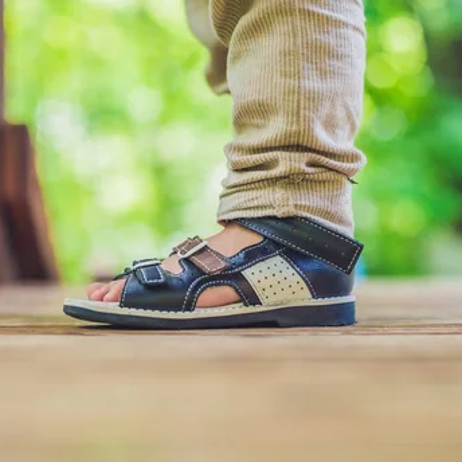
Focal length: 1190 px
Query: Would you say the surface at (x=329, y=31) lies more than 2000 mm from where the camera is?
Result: No
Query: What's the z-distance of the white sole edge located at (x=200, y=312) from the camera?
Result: 640 mm
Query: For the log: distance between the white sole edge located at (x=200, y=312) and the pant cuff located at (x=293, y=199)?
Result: 80 mm
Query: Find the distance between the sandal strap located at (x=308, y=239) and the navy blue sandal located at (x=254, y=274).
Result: 36 mm
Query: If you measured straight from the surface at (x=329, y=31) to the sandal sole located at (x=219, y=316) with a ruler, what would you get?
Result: 166 mm
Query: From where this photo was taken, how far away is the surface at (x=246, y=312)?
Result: 644 mm
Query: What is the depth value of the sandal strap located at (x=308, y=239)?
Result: 654 mm
